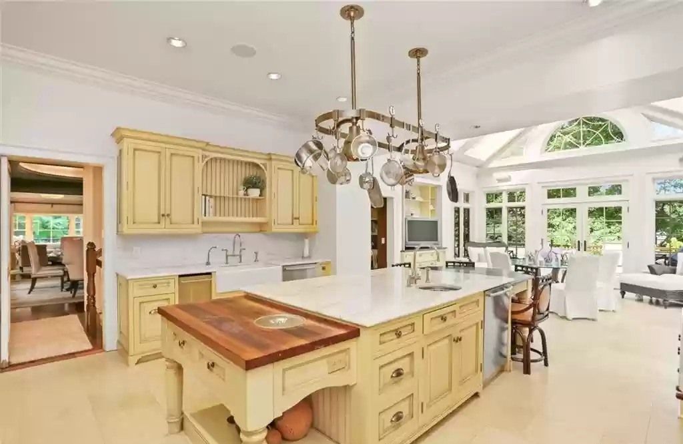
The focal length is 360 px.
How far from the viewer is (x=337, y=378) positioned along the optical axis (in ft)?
5.75

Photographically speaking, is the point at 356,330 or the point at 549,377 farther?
the point at 549,377

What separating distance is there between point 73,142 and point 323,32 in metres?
2.85

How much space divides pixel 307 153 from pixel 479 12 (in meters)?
1.64

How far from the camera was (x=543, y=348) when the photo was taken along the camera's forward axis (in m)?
3.55

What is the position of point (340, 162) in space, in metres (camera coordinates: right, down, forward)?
(-0.01, -0.40, 2.42)

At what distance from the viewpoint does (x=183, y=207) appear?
4.11 m

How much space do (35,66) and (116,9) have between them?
4.94ft

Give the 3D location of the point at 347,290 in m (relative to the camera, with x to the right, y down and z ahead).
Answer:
(0.05, 0.51, 2.70)

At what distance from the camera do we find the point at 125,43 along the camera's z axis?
313cm

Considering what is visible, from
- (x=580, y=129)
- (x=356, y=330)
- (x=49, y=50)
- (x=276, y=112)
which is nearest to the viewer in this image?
(x=356, y=330)

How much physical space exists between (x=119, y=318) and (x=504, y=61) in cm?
469

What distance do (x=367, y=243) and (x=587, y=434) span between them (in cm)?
407

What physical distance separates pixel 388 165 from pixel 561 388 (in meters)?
2.40

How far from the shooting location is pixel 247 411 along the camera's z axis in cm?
143

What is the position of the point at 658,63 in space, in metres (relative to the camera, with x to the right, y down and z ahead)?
(2.33, -1.17, 2.67)

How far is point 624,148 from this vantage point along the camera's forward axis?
288 inches

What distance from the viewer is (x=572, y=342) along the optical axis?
4359mm

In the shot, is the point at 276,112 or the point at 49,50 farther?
the point at 276,112

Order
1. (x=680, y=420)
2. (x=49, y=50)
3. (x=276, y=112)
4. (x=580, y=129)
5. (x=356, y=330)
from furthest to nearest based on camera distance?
(x=580, y=129) > (x=276, y=112) > (x=49, y=50) > (x=680, y=420) > (x=356, y=330)

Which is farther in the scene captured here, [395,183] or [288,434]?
[395,183]

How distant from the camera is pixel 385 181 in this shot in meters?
2.85

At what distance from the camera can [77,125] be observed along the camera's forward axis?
378 centimetres
